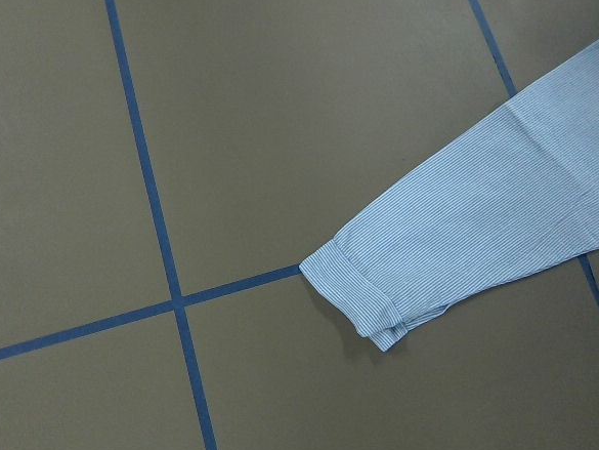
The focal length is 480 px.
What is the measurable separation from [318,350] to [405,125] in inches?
9.83

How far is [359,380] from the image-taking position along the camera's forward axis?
447 mm

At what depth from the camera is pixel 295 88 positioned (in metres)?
0.511

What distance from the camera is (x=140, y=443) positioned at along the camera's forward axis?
428 millimetres

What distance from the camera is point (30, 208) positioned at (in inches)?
18.59

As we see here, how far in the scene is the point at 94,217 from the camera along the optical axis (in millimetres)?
472

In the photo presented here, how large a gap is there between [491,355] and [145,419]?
1.076ft

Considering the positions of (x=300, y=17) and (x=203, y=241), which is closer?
(x=203, y=241)

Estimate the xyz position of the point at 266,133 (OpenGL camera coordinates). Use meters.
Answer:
(-0.034, 0.096, -0.499)

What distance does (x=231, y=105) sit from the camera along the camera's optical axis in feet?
1.654

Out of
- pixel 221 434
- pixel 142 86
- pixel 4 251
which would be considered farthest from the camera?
pixel 142 86

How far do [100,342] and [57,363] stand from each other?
42 millimetres

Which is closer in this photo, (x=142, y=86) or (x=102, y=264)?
(x=102, y=264)

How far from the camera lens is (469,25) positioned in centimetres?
53.7

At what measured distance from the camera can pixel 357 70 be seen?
0.519 meters

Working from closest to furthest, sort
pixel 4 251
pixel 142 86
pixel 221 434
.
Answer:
1. pixel 221 434
2. pixel 4 251
3. pixel 142 86

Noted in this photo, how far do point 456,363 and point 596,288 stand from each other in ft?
0.539

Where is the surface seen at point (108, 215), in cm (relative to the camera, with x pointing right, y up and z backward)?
(-18.9, 0.9, -47.3)

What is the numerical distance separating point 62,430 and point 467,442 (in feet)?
1.201

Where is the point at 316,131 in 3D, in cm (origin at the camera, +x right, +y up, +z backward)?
(1.8, 9.8, -50.1)

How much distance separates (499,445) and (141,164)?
1.434 feet

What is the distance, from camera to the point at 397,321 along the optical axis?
1.455 ft

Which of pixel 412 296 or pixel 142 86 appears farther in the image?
pixel 142 86
